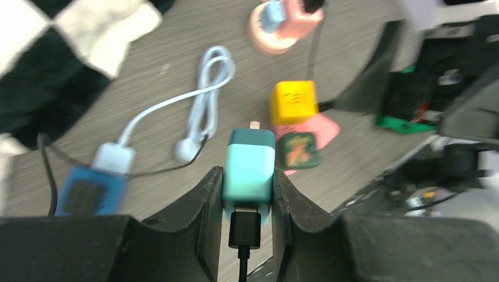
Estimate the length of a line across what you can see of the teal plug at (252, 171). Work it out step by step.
Real size ≈ 2.5 cm
Edges: (224, 168), (273, 174)
Size in the image = √((273 - 224)² + (174 - 168)²) = 49 px
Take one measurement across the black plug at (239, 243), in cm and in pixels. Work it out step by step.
Real size ≈ 1.5 cm
Edges: (228, 243), (259, 245)
Size in the image = √((259 - 228)² + (245 - 243)²) = 31 px
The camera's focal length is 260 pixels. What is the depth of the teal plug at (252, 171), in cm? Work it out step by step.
Depth = focal length · real size / size in the image = 260 · 2.5 / 49 = 13.3 cm
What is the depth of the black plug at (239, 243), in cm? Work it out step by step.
Depth = focal length · real size / size in the image = 260 · 1.5 / 31 = 12.6 cm
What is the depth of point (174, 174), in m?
0.410
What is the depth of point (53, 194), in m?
0.348
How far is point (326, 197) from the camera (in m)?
0.499
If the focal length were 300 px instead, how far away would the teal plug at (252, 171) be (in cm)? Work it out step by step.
Depth = focal length · real size / size in the image = 300 · 2.5 / 49 = 15.3 cm
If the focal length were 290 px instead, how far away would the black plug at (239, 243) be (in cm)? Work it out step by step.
Depth = focal length · real size / size in the image = 290 · 1.5 / 31 = 14.0 cm
